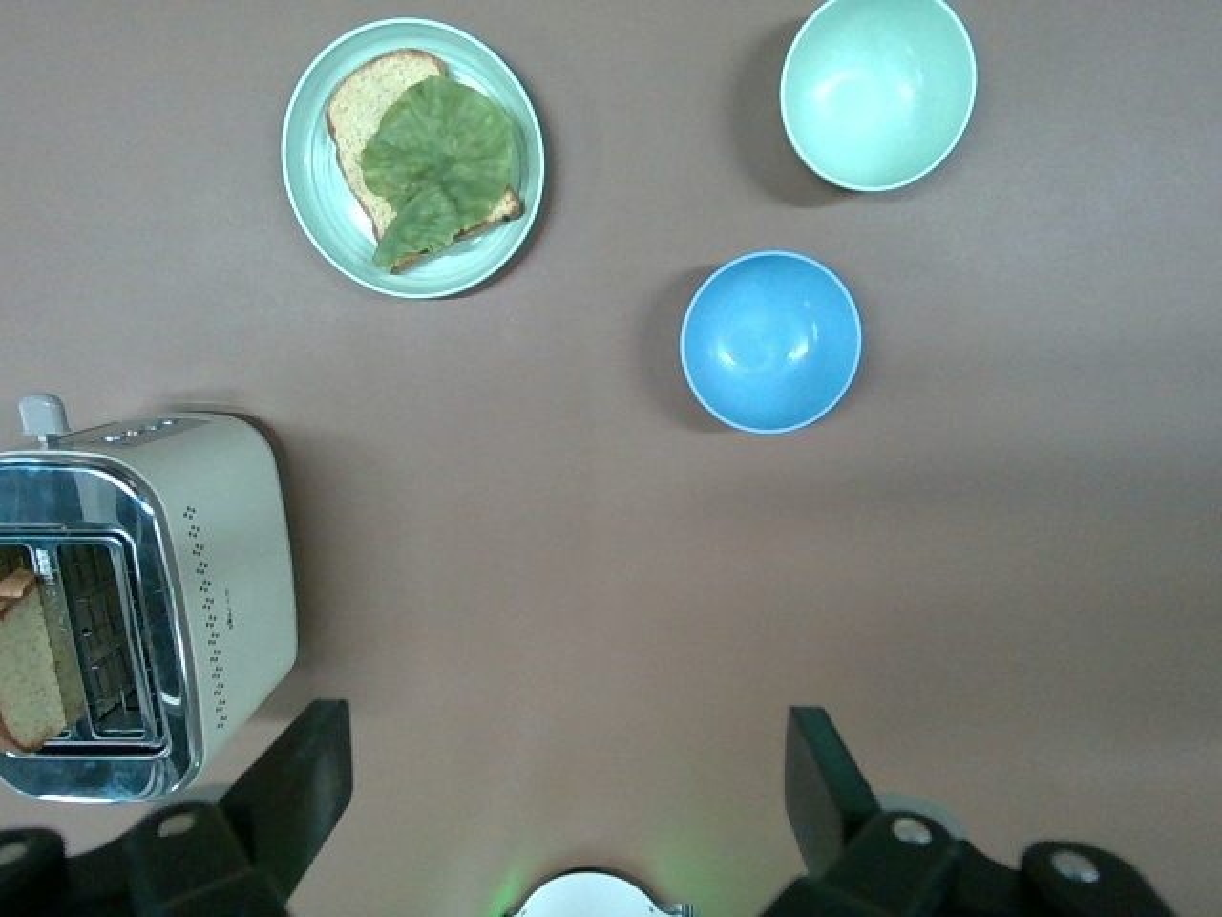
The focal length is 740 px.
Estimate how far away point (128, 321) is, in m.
0.608
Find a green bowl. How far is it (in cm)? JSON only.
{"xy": [881, 71], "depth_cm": 54.1}
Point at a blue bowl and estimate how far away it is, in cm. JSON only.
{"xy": [770, 339], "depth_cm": 59.7}
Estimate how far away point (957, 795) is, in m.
0.693
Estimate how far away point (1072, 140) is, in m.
0.564
